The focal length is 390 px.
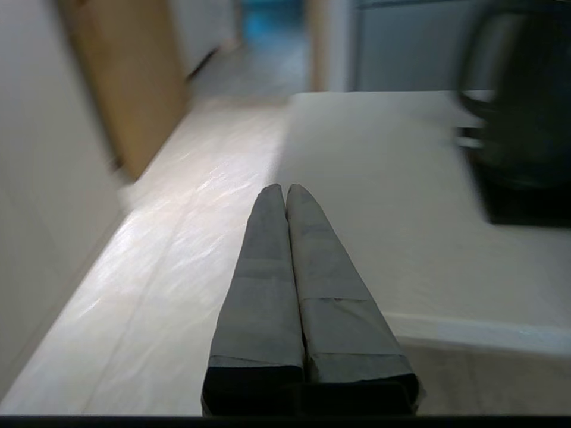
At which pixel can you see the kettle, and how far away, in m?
(539, 95), 0.492 m

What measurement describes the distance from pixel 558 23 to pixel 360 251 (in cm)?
33.0

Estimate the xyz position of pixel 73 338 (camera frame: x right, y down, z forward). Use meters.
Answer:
(-0.758, 0.445, 1.295)

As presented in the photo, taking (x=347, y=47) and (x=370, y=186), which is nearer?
(x=370, y=186)

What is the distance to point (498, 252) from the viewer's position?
1.637ft

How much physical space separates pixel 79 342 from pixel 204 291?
1.549ft

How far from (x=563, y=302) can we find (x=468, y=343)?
0.385 ft

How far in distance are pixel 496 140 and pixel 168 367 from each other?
3.660 feet

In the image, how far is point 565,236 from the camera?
50.9 centimetres

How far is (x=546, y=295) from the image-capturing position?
0.454 m

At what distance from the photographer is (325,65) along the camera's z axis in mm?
1860

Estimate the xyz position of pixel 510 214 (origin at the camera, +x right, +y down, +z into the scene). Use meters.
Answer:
(0.289, 0.001, 0.528)

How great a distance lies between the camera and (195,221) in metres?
1.707

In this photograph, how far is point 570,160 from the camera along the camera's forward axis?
0.525 m

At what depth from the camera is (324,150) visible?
68.8 cm

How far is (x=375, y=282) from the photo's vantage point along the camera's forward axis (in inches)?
18.84

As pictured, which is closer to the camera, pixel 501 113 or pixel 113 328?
pixel 501 113

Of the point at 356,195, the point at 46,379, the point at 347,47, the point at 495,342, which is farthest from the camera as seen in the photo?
the point at 347,47
